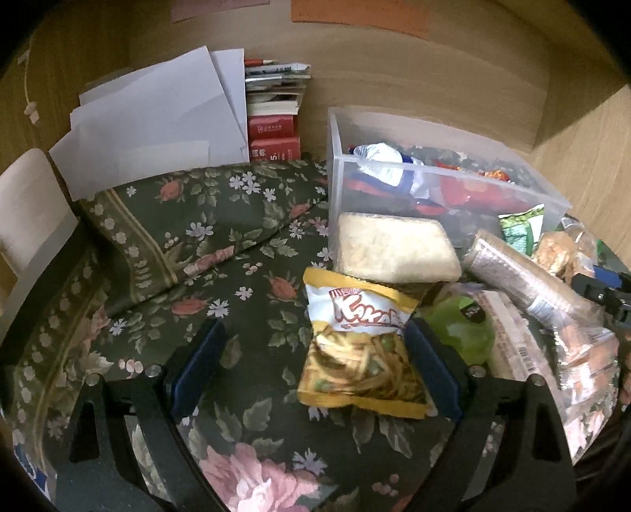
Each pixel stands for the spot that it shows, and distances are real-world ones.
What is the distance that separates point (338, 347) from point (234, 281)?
8.8cm

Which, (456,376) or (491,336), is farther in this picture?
(491,336)

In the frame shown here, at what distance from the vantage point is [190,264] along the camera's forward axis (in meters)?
0.16

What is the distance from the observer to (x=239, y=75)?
0.600ft

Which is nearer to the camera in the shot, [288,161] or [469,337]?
[469,337]

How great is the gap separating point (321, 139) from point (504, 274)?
1.058ft

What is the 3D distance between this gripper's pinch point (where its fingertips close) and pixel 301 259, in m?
0.06

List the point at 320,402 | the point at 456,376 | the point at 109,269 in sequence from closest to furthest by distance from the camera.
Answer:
the point at 456,376, the point at 320,402, the point at 109,269

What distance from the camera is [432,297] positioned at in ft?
0.39

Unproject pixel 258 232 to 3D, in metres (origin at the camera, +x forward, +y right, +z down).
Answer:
(0.197, -0.047, -0.019)

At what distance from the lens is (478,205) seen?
159 mm

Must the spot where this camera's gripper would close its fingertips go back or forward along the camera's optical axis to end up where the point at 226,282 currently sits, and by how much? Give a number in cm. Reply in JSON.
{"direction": "forward", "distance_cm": 2.3}

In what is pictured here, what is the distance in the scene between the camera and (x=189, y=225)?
0.20m

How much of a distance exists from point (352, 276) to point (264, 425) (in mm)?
88

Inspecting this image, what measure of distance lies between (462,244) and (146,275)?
27.0 centimetres

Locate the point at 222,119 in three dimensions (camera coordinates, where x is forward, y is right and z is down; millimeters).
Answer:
(209, -95, -141)

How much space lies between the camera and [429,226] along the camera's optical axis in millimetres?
156

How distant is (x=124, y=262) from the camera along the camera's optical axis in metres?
0.17

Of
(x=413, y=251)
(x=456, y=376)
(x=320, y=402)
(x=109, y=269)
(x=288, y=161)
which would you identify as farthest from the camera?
(x=288, y=161)

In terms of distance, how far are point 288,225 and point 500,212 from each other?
0.19 meters

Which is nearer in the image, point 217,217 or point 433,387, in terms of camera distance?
point 433,387

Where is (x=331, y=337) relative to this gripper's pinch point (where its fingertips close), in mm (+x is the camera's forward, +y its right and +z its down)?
(-27, 8, 2)

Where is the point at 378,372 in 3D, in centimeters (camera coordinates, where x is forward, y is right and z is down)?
(9.3, 2.7, 5.0)

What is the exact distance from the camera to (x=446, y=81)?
274 millimetres

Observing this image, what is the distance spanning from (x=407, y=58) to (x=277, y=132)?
24.0cm

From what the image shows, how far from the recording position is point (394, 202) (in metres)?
0.17

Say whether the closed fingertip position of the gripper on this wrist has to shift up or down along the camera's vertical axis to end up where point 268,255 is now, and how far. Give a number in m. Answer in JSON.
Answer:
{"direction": "up", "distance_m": 0.035}
